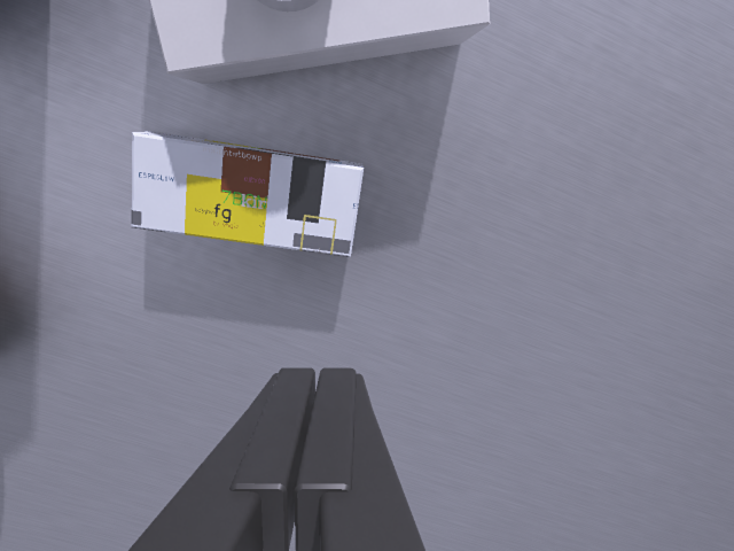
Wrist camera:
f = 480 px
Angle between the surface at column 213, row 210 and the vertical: 90°
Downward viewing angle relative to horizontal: 72°
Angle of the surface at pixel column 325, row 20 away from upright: 90°
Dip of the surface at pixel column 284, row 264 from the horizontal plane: 0°
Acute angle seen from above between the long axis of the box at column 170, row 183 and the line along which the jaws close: 8°
